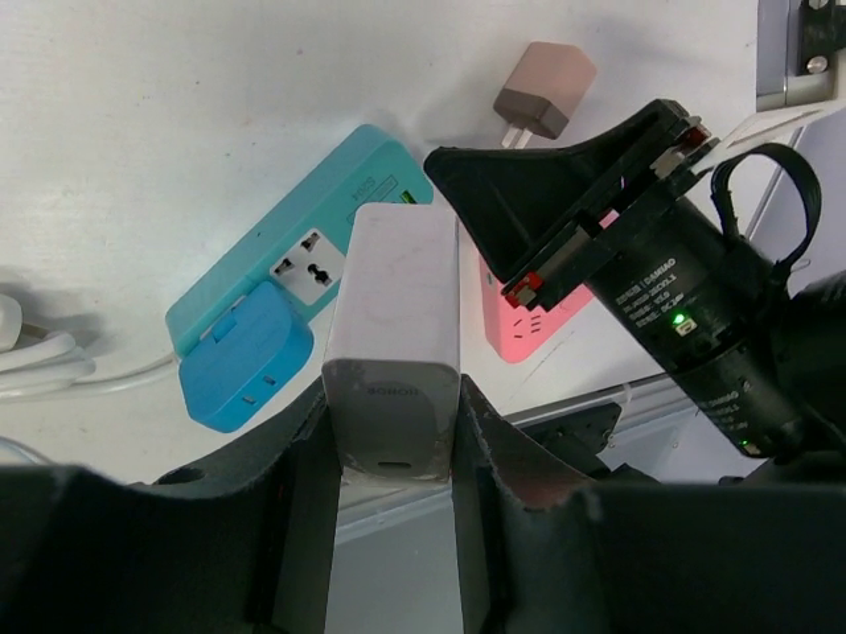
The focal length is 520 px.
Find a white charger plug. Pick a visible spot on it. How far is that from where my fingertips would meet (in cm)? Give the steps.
Where the fingertips would meet: at (400, 381), depth ≈ 14.9 cm
White charger plug: at (391, 375), depth ≈ 10.6 cm
Ahead = object depth − fingertip depth = 10.6 − 14.9 = -4.3 cm
Right of the fingertips ≈ 0.0 cm
Down from the fingertips ≈ -0.6 cm
Distance = √(ahead² + right² + down²) = √((-4.3)² + 0.0² + (-0.6)²) = 4.3 cm
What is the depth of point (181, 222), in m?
0.260
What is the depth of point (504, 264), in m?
0.252
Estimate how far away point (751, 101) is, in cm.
42.9
